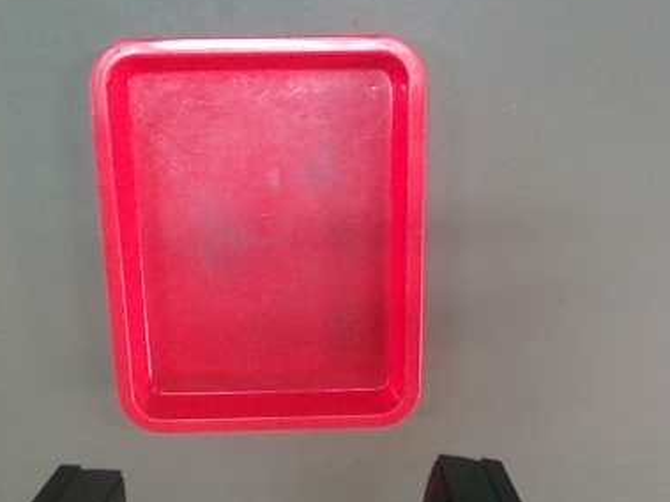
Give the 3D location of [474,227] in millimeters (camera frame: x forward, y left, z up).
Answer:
(601, -122, 21)

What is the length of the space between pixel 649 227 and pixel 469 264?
0.533 feet

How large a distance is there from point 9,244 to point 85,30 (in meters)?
0.195

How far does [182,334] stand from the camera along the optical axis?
2.003 feet

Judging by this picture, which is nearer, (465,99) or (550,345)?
(465,99)

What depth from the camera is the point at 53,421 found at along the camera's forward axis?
0.628 metres

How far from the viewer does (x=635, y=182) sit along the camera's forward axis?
23.53 inches

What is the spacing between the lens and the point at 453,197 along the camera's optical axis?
23.41 inches

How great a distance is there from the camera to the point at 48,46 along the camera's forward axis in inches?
21.87

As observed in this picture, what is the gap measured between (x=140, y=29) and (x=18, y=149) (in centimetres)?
14.6

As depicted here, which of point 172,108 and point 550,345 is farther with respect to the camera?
point 550,345

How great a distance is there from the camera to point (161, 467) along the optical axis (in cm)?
64.1

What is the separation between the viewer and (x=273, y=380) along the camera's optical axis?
624 mm

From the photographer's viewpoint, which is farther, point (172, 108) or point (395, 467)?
point (395, 467)

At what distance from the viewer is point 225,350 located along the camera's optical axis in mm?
616

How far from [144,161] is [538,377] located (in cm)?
40.3

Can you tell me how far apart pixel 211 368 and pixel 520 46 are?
38.6 cm

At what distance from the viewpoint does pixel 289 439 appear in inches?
25.19

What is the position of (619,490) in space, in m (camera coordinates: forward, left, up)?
(0.665, -0.277, -0.234)

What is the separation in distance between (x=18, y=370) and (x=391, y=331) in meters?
0.341

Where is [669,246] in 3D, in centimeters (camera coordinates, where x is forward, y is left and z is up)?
(61.1, -29.7, 0.4)
